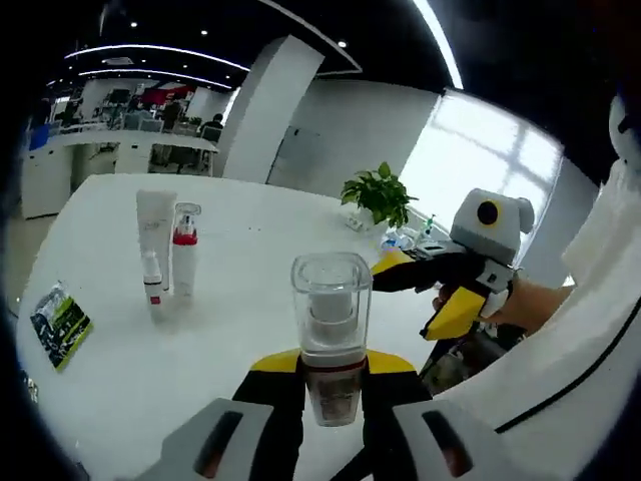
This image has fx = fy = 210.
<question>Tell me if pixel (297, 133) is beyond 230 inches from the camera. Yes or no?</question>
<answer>no</answer>
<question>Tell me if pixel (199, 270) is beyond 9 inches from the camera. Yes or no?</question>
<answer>yes</answer>
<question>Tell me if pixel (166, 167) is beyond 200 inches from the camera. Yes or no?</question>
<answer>no</answer>
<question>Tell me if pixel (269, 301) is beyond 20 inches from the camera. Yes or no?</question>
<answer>no</answer>
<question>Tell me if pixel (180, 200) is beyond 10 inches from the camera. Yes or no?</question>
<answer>yes</answer>
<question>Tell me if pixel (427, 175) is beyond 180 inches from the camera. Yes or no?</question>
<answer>no</answer>
